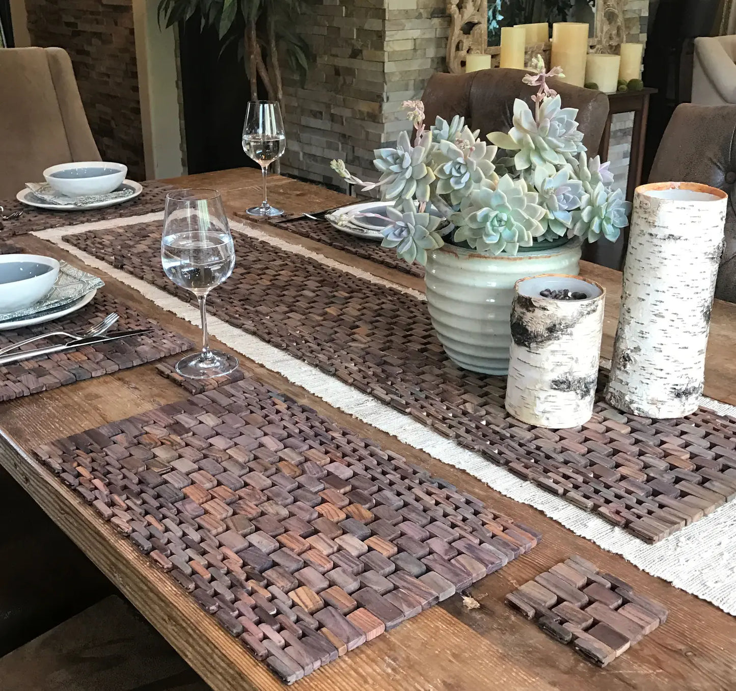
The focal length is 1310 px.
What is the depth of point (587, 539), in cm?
130.8
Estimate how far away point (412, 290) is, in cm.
193.2
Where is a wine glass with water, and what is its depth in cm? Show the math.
Position in the image: (198, 264)
Opposite edges: (192, 189), (207, 378)
Size in pixels = sqrt((207 - 192)**2 + (378 - 189)**2) = 190 px
Real size ~ 23.0 cm
Distance from the camera = focal length * real size / size in pixels = 1310 * 23.0 / 190 = 158.6 cm
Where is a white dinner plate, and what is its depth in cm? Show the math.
Position in the image: (41, 203)
Opposite edges: (18, 200), (142, 190)
Size in pixels = sqrt((142 - 18)**2 + (200 - 190)**2) = 124 px
Real size ~ 22.9 cm
Distance from the camera = focal length * real size / size in pixels = 1310 * 22.9 / 124 = 241.9 cm
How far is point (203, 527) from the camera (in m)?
1.305
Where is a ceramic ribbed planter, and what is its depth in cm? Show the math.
Position in the image: (484, 298)
Opposite edges: (439, 340), (576, 238)
Size in pixels = sqrt((576 - 439)**2 + (340 - 238)**2) = 171 px
Real size ~ 20.7 cm
Distance from the camera = focal length * real size / size in pixels = 1310 * 20.7 / 171 = 158.6 cm
